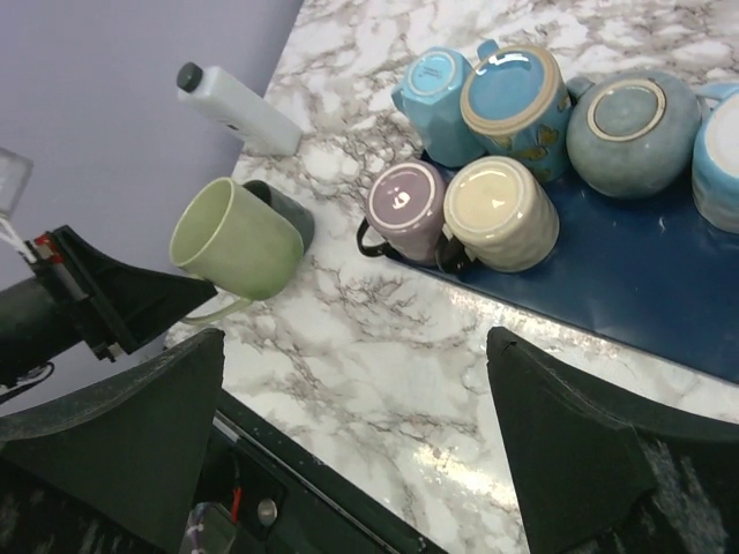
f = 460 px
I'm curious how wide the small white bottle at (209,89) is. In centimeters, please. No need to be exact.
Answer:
Somewhere near 6cm.
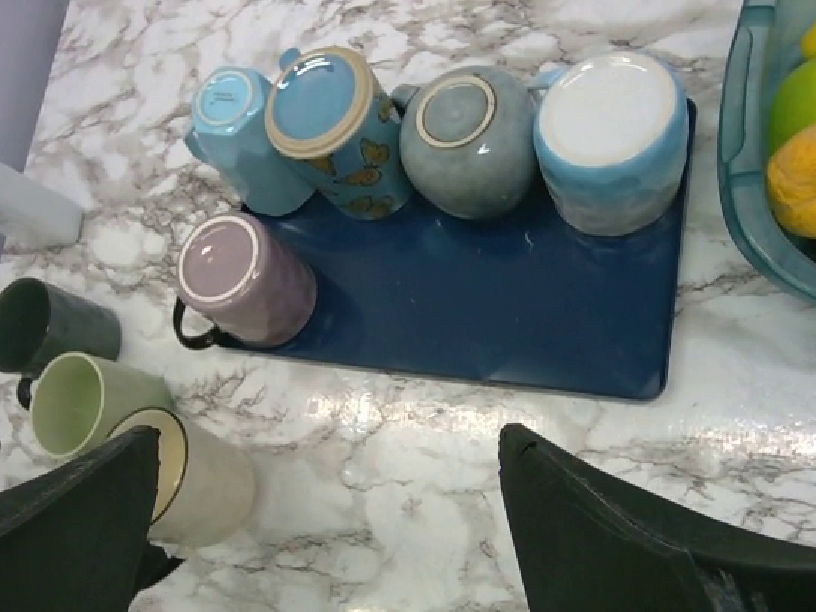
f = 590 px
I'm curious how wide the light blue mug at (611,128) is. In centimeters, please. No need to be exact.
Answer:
Somewhere near 8cm.
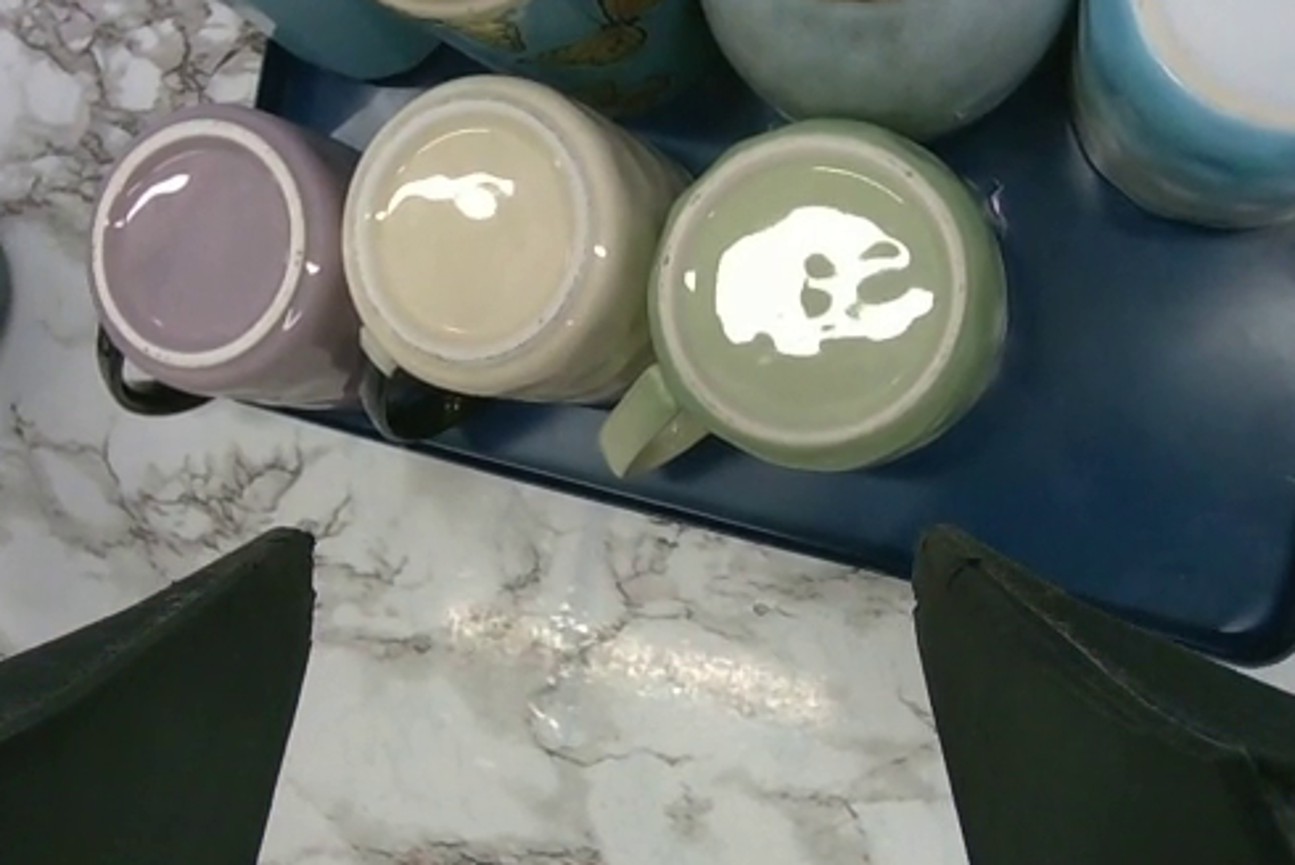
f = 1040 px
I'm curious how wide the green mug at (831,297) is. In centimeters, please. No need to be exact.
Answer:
Somewhere near 8cm.
